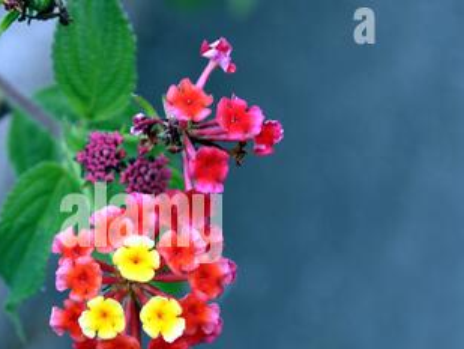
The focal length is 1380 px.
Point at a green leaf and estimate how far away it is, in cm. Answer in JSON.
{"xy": [30, 230], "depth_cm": 24.9}
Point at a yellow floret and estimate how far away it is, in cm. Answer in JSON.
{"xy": [162, 319], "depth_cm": 21.6}
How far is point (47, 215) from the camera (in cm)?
24.9
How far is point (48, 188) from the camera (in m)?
0.25
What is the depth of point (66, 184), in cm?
25.0
